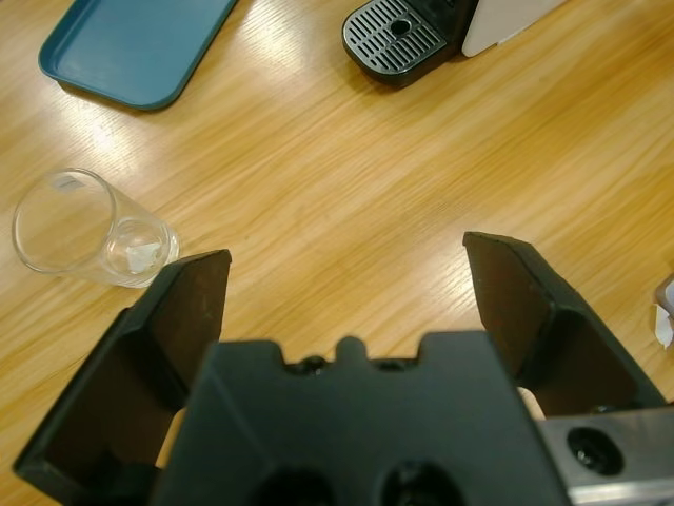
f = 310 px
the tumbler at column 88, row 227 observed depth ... 265 mm
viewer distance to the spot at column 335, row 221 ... 281 mm
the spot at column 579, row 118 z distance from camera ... 296 mm
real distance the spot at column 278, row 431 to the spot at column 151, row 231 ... 255 mm
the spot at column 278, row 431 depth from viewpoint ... 43 mm
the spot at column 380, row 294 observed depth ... 268 mm
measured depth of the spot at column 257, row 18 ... 325 mm
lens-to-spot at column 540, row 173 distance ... 287 mm
